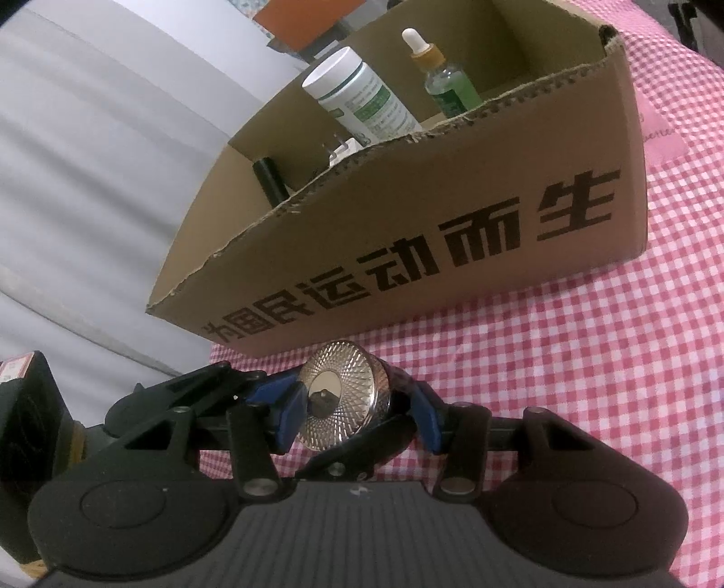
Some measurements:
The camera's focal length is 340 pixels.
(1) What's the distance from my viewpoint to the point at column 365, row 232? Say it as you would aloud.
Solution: Twelve centimetres.
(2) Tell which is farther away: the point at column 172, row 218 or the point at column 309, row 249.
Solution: The point at column 172, row 218.
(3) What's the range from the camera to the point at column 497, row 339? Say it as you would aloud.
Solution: Fifteen centimetres.
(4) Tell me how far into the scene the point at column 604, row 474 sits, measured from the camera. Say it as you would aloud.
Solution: Five centimetres.
